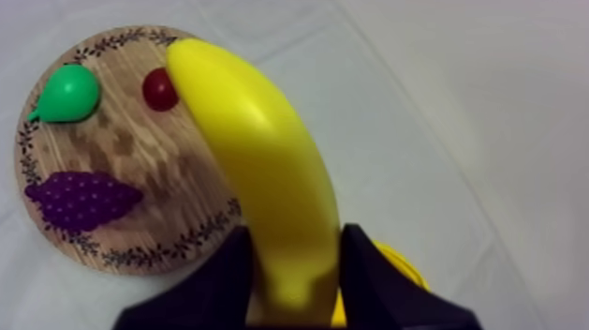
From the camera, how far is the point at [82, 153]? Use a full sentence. Looking through the camera, the point at [82, 153] is about 36.6 cm away.
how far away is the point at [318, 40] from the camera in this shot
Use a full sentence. The point at [318, 40] has a depth from the camera of 50.4 cm.
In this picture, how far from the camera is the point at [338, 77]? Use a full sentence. In this image, the depth of the point at [338, 77] is roughly 50.1 cm.
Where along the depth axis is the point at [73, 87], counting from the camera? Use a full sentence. The distance from the camera to the point at [73, 87] is 33.0 cm.
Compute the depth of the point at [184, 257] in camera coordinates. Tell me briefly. The camera depth at the point at [184, 257] is 37.0 cm.
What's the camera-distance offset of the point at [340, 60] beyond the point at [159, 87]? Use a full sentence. Taking the point at [159, 87] as the reference, the point at [340, 60] is farther away by 12.9 cm.
